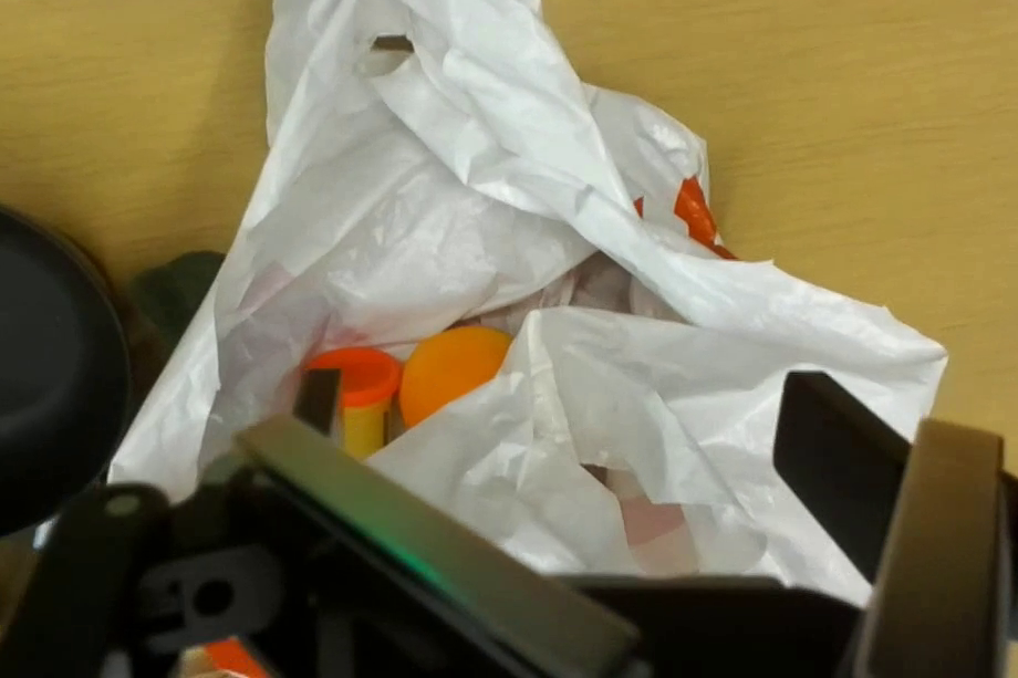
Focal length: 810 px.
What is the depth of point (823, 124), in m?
0.462
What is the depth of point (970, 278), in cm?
50.4
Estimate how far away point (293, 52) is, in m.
0.365
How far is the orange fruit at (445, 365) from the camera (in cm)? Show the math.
Actual span ~ 6.4 cm
Endpoints: (399, 394), (502, 332)
Apparent span = sqrt((502 - 399)**2 + (394 - 332)**2) = 120 px
Depth = focal length * actual span / apparent span = 810 * 6.4 / 120 = 43.2 cm
